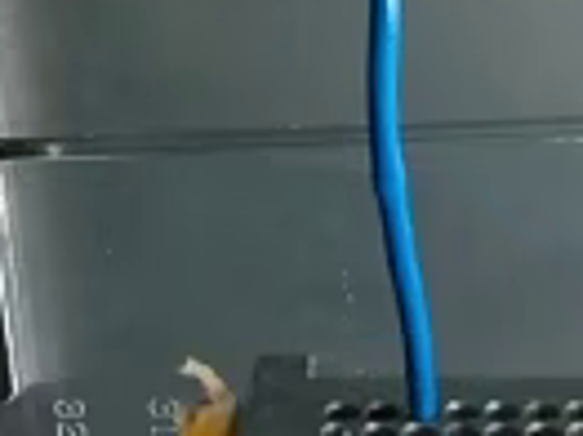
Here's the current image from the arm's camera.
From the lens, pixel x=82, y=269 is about 27 cm away.
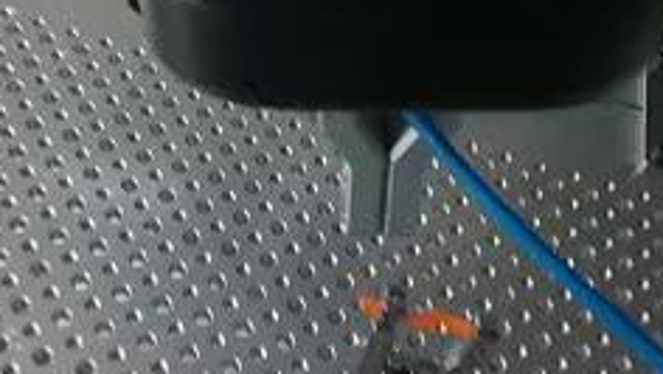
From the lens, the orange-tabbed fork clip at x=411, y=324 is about 41 cm away.
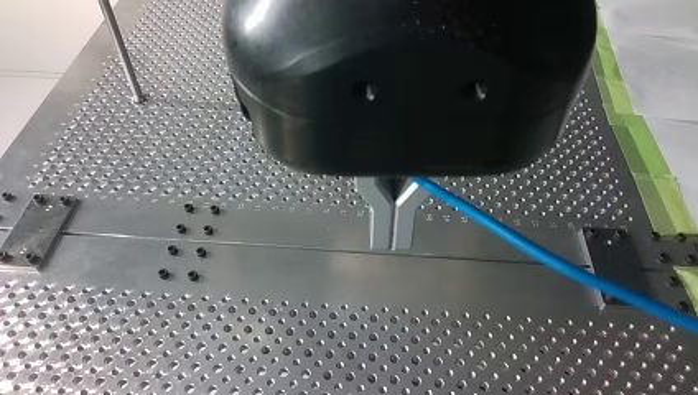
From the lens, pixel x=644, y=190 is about 61 cm away.
